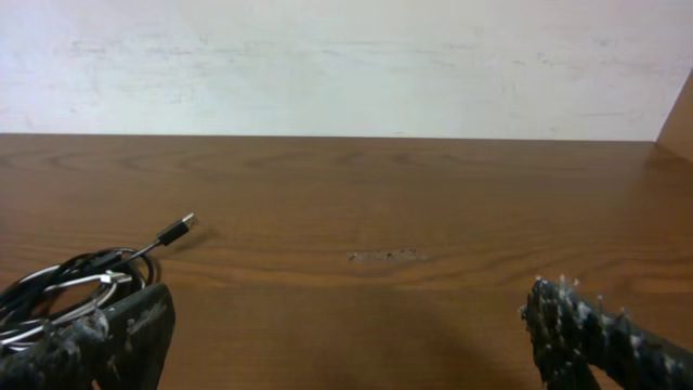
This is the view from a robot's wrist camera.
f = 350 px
camera-to-coil located at <75, 293> distance	12.2 inches
camera-to-spot at <659, 260> distance	13.8 inches
camera-to-spot at <278, 28> distance	20.6 inches
camera-to-spot at <537, 245> distance	14.5 inches
